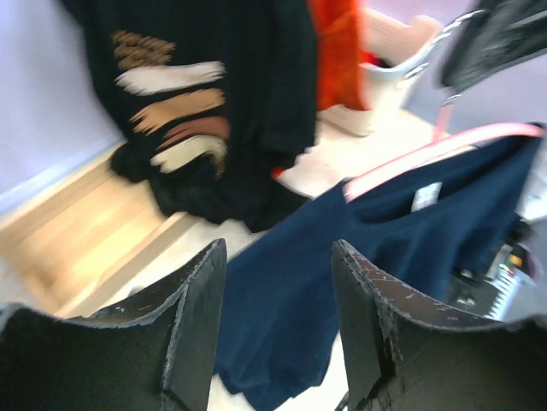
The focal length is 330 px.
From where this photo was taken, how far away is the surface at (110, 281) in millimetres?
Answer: 557mm
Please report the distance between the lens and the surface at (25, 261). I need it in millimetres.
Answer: 534mm
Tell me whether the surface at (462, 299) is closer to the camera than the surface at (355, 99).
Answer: no
